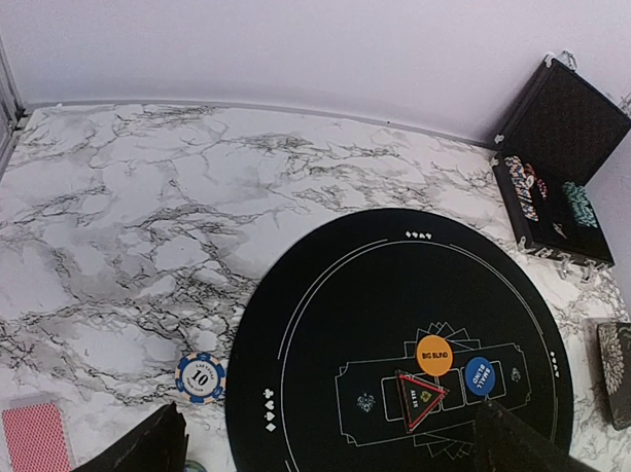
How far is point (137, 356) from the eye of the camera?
0.286 m

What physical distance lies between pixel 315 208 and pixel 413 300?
16.3 cm

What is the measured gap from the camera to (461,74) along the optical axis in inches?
19.67

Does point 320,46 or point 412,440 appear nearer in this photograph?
point 412,440

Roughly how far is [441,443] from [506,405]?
11.3cm

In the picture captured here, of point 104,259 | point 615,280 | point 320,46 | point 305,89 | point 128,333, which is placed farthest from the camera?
point 615,280

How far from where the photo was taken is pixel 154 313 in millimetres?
312

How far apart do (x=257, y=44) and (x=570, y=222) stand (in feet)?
2.143

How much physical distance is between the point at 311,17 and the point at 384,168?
0.791 feet

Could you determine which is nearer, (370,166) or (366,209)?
(366,209)

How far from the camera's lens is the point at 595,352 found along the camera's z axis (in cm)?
44.3

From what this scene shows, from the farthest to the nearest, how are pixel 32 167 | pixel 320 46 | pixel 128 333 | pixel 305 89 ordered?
pixel 305 89 > pixel 320 46 > pixel 32 167 > pixel 128 333

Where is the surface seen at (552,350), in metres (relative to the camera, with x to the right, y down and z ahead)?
(0.351, 0.168, 0.414)

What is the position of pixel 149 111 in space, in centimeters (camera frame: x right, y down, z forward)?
(-23.8, -18.0, 44.0)

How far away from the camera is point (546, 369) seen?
1.292 ft

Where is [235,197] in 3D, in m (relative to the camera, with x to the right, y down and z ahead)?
(-0.095, -0.045, 0.405)

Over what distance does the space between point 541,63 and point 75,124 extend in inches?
29.55

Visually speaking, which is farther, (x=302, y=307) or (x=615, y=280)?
(x=615, y=280)

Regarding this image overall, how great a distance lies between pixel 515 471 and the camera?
6.4 cm

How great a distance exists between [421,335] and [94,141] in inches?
19.08

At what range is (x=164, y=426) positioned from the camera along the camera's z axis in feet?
0.262

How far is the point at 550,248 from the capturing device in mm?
482

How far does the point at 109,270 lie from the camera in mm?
318
